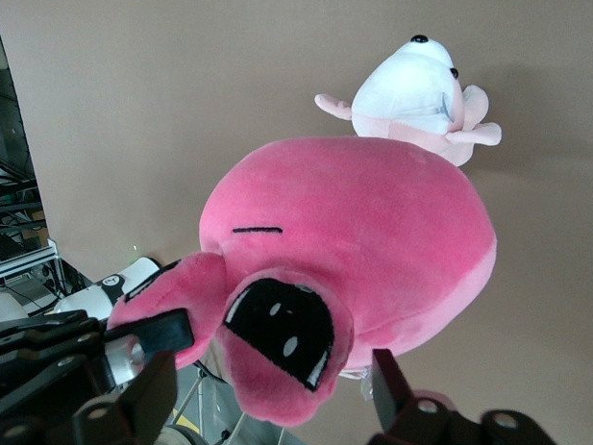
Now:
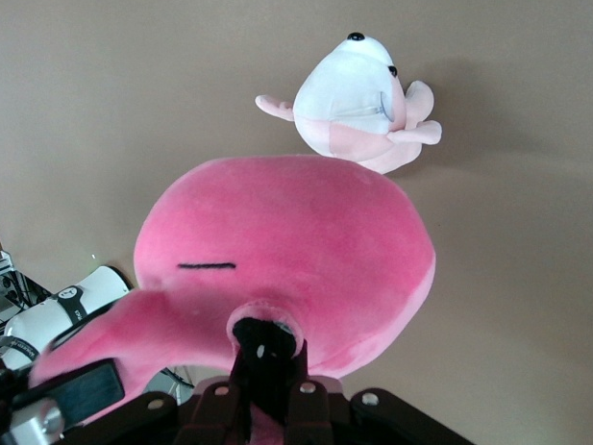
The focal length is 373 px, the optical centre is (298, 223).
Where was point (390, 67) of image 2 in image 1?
[452, 69]
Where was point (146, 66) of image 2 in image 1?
[201, 67]
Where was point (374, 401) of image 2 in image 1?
on the gripper
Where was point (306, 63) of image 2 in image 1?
[359, 66]
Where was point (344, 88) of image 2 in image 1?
[406, 88]
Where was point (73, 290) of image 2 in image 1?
[116, 278]
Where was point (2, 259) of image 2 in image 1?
[48, 247]
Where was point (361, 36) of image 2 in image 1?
[425, 38]
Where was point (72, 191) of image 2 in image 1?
[120, 184]
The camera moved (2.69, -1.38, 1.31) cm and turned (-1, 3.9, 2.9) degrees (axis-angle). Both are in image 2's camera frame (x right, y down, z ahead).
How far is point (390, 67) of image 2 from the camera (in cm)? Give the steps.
In image 1: (452, 69)
Lens distortion: small
Without the rotation = (452, 69) rotated by (1, -3.9, -2.9) degrees = (416, 58)
Shift in x = 416 - 390 = 26 px
Pixels from centre = 416 - 298 = 118 px
Depth = (focal length * move right - pixels from centre * move ahead) / shift = (373 * 2.69 - 118 * 1.31) / 26 = (1003.37 - 154.58) / 26 = 848.79 / 26 = 32.6 cm
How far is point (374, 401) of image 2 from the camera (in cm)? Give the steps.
In image 1: it moves with the camera, so can't triangulate
Depth by eye ≈ 10.7 cm
